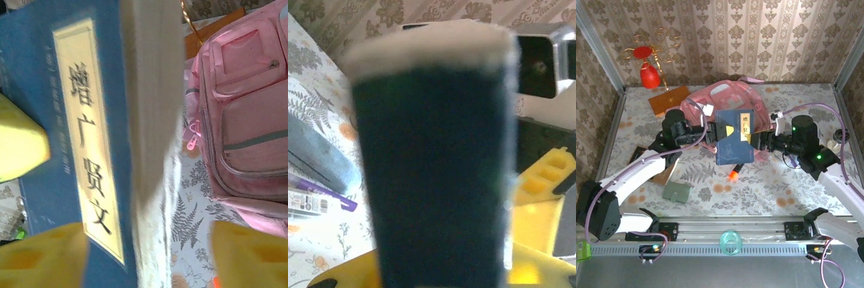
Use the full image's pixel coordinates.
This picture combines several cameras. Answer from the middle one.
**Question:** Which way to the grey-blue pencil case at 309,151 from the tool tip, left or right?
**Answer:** Left.

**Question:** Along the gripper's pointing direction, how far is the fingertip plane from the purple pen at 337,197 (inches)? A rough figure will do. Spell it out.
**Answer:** Eleven inches.

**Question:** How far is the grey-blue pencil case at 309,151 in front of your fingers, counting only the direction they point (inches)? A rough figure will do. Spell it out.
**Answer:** Twelve inches.

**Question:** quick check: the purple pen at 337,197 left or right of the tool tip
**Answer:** Left.

